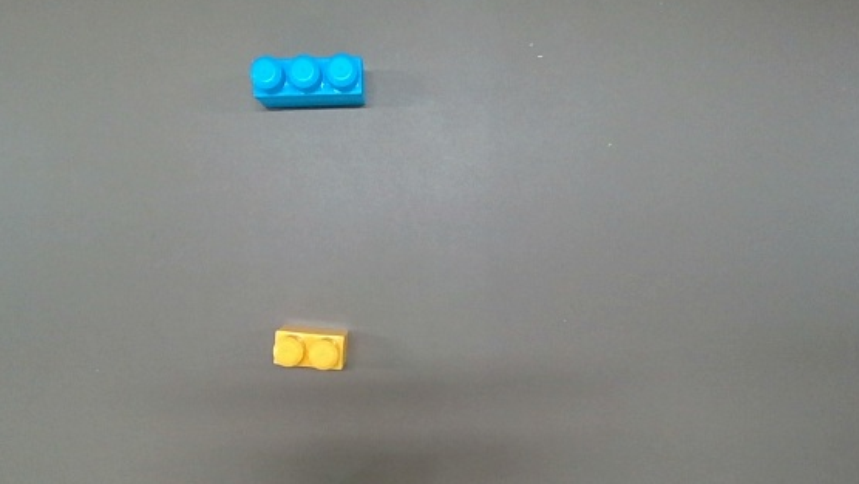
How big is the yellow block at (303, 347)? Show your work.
Physical size ≈ 6.3 cm
Edges: (274, 345), (345, 351)
Apparent size = √((345 − 274)² + (351 − 345)²) = 71 px
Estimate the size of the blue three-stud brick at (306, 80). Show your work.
Physical size ≈ 9.3 cm
Edges: (252, 82), (362, 79)
Apparent size = √((362 − 252)² + (82 − 79)²) = 110 px
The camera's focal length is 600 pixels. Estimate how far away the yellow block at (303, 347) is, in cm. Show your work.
Distance = focal length × physical size / apparent size = 600 × 6.3 / 71 = 53.2 cm
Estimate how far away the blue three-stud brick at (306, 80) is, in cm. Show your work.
Distance = focal length × physical size / apparent size = 600 × 9.3 / 110 = 50.7 cm
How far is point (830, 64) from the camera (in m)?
0.529
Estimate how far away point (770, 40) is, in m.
0.528
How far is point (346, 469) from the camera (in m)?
0.591
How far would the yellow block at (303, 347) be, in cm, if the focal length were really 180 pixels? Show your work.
Distance = focal length × physical size / apparent size = 180 × 6.3 / 71 = 16.0 cm
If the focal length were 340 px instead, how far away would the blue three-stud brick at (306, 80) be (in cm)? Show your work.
Distance = focal length × physical size / apparent size = 340 × 9.3 / 110 = 28.7 cm
